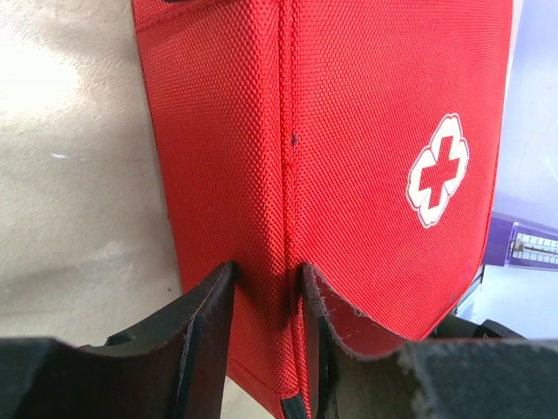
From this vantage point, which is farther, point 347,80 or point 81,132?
point 81,132

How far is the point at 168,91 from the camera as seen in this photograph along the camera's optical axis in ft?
0.46

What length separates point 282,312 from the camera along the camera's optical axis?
12.8 cm

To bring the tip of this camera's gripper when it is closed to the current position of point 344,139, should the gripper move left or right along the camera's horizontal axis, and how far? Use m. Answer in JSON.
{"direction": "right", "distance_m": 0.032}

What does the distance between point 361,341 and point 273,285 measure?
5.8cm

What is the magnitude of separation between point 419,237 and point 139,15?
0.591ft

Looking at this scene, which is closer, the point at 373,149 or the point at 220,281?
the point at 220,281

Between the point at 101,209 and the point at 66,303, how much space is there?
0.152 ft

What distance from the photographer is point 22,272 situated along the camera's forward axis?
0.464 feet

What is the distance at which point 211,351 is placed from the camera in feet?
0.27

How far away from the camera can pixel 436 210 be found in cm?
20.5

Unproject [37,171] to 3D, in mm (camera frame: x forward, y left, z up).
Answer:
(139, 102, 17)

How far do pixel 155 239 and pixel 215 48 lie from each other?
0.361 feet

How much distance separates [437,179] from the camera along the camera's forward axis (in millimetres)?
197

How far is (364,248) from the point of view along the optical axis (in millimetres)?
158

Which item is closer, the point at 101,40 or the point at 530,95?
the point at 101,40

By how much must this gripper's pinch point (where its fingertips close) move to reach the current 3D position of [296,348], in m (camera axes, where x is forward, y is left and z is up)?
(-0.013, -0.013, -0.030)

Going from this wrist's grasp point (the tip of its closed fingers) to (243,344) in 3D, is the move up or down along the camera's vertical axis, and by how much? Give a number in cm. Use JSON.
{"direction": "down", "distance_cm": 3.4}

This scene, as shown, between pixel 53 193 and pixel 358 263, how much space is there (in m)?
0.14

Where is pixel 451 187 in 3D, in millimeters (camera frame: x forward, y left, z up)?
(214, -106, 16)

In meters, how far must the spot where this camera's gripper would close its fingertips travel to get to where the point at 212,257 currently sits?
0.02

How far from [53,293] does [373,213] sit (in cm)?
14.9

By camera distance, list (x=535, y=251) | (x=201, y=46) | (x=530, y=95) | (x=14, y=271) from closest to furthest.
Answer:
(x=201, y=46) < (x=14, y=271) < (x=535, y=251) < (x=530, y=95)

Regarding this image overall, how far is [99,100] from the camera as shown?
5.92 inches

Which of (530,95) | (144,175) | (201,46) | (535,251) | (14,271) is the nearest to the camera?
(201,46)

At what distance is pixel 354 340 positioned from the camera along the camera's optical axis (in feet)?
0.23

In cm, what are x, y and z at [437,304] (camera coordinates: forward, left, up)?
(24.4, -11.0, -6.6)
